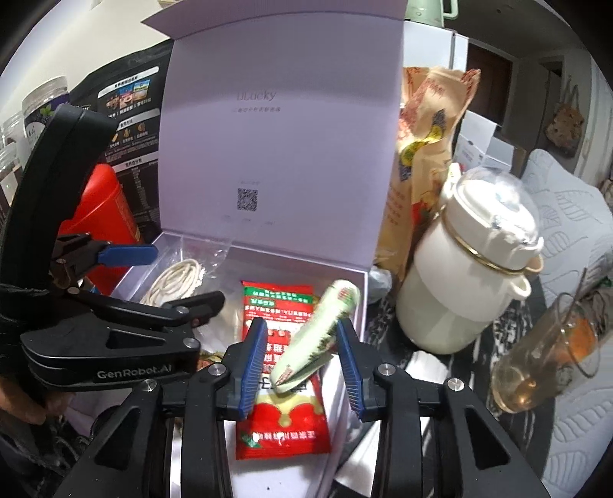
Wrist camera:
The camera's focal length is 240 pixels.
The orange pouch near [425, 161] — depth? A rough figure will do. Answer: 6 inches
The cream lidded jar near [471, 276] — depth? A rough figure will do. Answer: 5 inches
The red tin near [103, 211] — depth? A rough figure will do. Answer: 6 inches
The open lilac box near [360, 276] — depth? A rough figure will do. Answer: 8 inches
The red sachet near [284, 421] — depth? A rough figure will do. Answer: 5 inches
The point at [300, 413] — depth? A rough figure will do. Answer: 5 inches
